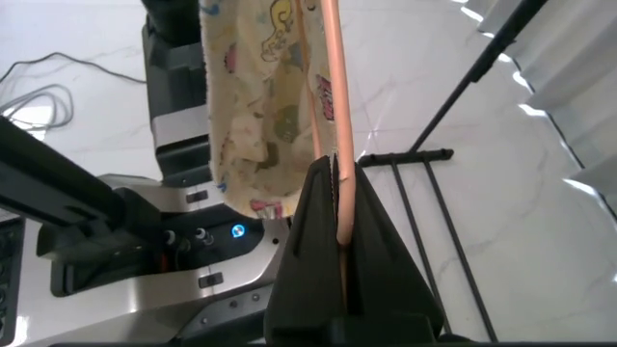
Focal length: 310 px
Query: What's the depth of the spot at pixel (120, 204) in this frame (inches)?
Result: 9.9 inches
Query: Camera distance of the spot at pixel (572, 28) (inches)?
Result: 47.0 inches
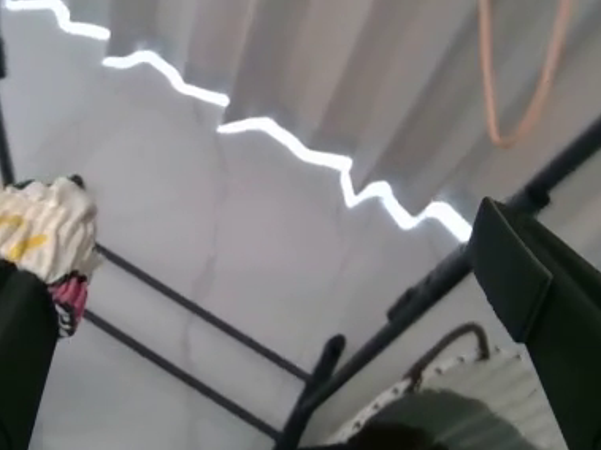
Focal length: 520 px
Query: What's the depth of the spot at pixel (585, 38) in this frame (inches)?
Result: 39.8 inches
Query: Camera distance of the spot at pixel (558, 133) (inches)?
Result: 45.9 inches
